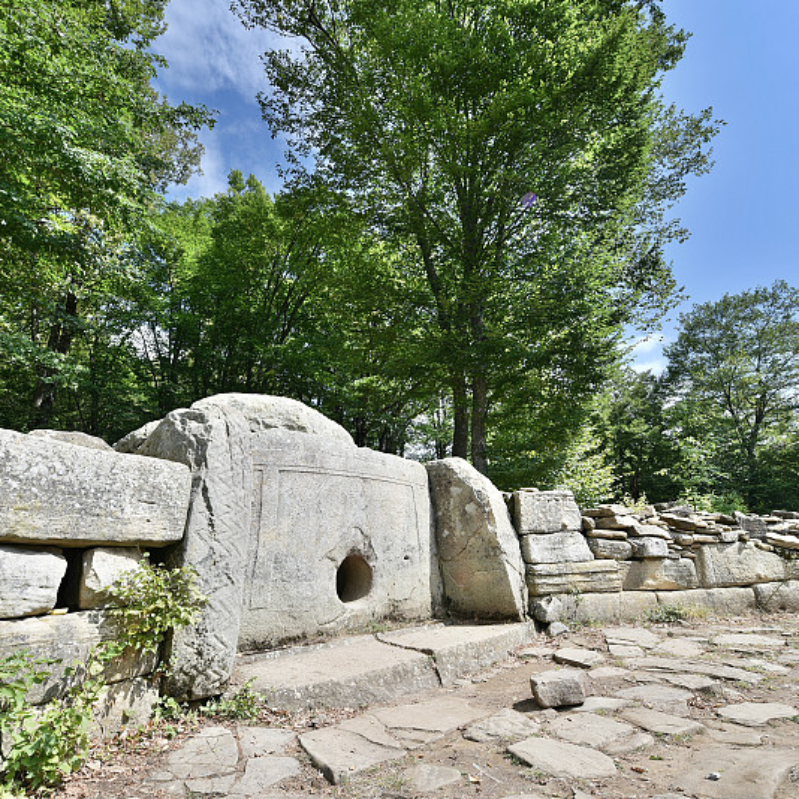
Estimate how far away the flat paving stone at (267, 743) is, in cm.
262.9
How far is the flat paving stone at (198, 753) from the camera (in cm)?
245.3
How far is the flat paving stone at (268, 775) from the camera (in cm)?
229.5
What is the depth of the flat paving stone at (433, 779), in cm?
224.8
